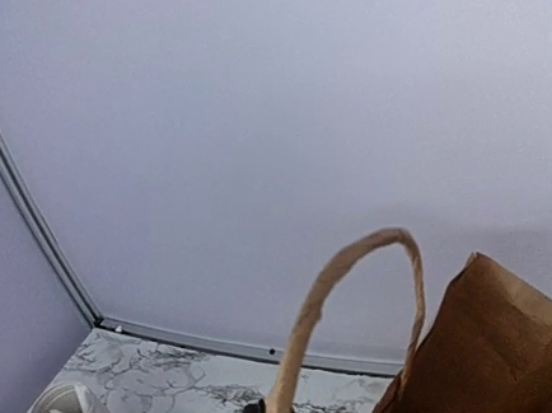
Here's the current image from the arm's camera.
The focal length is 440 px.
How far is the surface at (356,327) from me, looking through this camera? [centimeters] It's 61.0 centimeters away.
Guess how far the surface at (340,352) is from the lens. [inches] That's 25.8 inches.
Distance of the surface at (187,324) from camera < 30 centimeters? Nope.
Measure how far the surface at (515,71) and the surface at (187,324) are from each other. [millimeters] Just about 667 millimeters.
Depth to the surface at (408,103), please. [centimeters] It's 40.9 centimeters away.
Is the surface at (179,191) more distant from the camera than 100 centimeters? Nope.
